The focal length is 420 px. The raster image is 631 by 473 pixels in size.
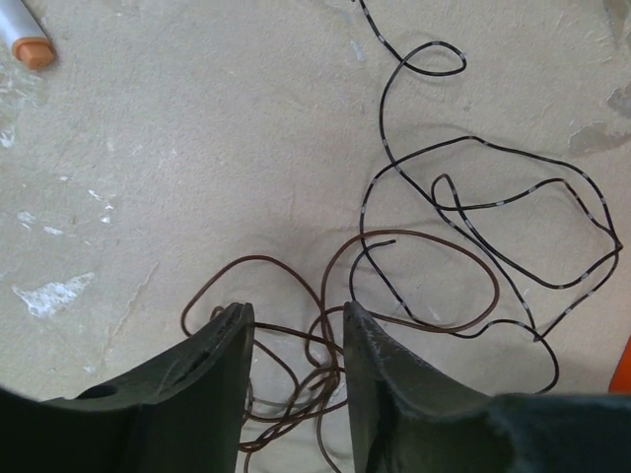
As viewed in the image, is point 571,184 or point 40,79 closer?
point 40,79

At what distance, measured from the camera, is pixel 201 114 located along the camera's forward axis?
0.557 feet

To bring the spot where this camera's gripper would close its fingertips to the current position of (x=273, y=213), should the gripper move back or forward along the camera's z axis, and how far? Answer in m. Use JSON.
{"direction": "forward", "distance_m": 0.032}

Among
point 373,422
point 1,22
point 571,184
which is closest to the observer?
point 373,422

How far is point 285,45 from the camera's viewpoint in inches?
6.69

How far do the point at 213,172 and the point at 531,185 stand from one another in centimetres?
14.3

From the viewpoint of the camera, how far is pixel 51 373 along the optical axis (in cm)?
17.8

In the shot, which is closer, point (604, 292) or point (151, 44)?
point (151, 44)

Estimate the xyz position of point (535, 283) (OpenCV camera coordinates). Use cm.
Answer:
(10.6, 2.2, 20.1)

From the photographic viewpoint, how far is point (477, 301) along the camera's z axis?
19.9 cm

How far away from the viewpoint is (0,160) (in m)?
0.163

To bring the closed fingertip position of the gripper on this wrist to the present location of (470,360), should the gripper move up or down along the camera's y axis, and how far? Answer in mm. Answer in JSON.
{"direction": "down", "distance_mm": 33}

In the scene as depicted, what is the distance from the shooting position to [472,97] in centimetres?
18.3

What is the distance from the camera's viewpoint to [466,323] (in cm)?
20.0

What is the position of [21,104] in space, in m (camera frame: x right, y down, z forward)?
(-0.112, -0.050, 0.161)

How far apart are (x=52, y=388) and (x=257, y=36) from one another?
170 mm

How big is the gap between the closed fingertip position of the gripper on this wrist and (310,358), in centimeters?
5.3

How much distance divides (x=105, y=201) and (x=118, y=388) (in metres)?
0.117

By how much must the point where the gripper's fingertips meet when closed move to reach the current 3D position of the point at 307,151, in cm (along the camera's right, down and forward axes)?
(0.3, -6.2, 3.0)

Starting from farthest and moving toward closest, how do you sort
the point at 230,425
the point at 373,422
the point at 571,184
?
the point at 571,184 > the point at 230,425 > the point at 373,422

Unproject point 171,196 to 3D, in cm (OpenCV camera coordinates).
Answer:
(-5.9, -1.6, 17.3)

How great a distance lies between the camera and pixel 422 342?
0.650 ft

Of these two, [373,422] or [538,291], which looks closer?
[373,422]

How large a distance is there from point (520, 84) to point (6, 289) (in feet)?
0.764

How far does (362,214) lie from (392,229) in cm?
1.6

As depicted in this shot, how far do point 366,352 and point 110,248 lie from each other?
0.125 m

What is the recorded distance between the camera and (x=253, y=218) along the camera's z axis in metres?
0.179
